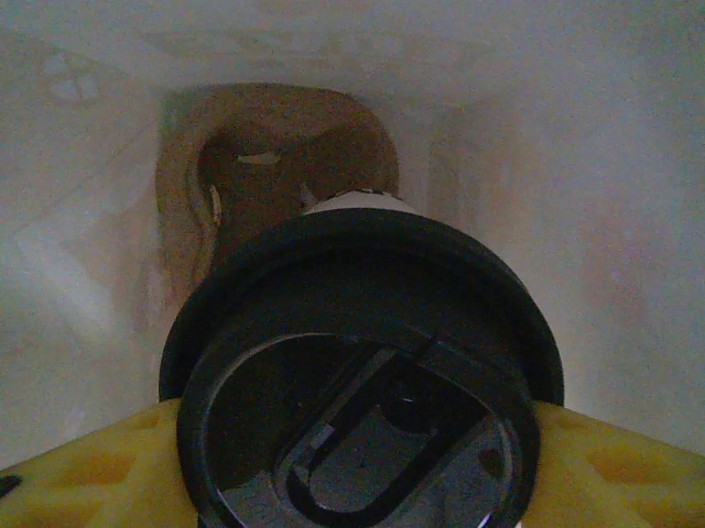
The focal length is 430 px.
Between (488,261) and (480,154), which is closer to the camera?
(488,261)

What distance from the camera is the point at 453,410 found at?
0.250 ft

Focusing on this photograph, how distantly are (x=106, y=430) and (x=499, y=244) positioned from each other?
0.690 feet

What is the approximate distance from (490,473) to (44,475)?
0.074 metres

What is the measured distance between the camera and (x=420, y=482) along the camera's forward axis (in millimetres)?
82

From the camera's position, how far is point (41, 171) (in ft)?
0.735

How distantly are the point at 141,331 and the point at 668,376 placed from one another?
0.304 metres

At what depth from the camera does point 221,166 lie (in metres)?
0.220

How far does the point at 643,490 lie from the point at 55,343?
0.938ft

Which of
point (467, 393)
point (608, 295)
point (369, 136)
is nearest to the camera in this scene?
point (467, 393)

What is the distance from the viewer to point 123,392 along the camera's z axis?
0.257 meters

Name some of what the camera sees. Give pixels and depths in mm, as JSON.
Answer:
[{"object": "takeout coffee", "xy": [364, 308], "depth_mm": 70}]

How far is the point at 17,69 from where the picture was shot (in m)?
0.211

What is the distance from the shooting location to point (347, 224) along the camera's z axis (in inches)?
3.20

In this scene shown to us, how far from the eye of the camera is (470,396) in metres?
0.074

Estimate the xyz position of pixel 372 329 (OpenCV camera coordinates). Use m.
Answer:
(0.003, 0.010, 0.069)

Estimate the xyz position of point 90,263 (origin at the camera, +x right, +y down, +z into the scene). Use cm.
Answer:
(-14.6, -0.3, 23.7)

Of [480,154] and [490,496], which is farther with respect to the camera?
[480,154]
